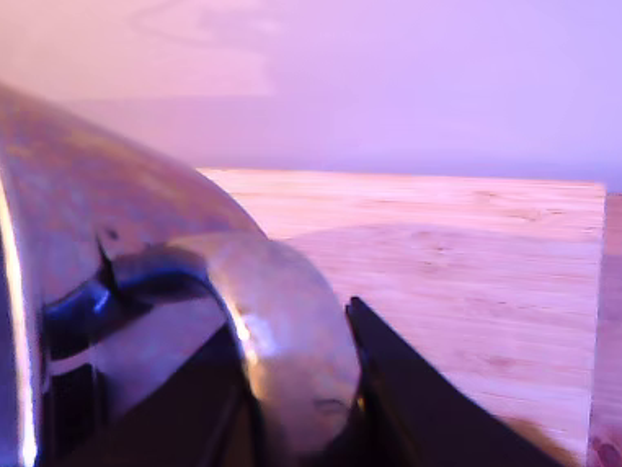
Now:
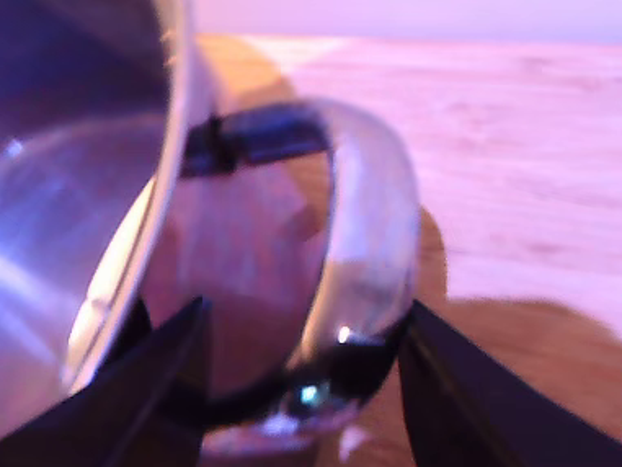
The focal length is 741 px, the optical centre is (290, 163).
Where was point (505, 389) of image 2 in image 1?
on the gripper
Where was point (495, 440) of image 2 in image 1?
on the gripper
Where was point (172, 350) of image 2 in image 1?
on the gripper
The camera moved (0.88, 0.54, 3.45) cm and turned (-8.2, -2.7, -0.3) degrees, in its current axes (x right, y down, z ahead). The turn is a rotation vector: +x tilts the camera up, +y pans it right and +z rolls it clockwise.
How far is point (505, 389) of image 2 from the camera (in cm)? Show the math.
In image 1: it moves with the camera, so can't triangulate
Depth by eye ≈ 9.6 cm
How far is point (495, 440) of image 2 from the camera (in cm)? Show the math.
In image 1: it moves with the camera, so can't triangulate
Depth by eye ≈ 8.5 cm
